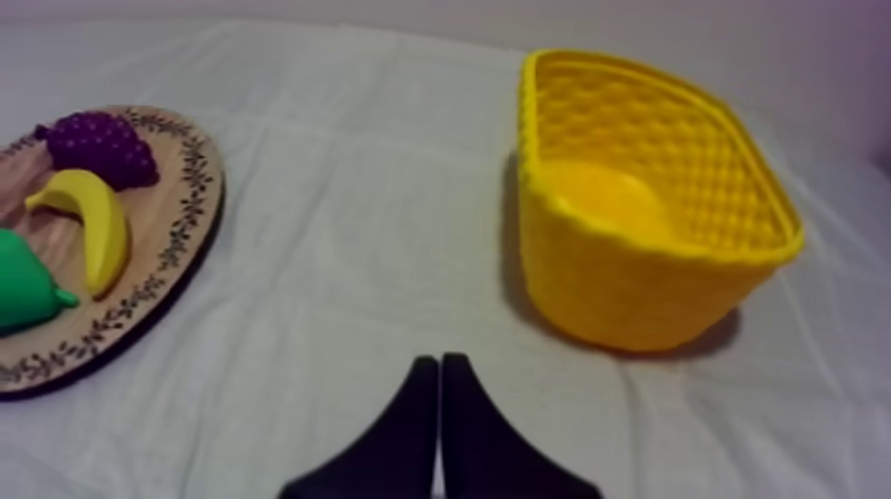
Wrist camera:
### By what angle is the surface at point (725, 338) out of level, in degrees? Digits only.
0

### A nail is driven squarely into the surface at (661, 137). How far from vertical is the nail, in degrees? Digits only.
78

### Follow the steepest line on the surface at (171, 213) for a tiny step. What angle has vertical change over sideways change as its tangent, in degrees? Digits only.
11

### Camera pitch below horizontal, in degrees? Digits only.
47

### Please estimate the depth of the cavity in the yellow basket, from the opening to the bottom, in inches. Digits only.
4

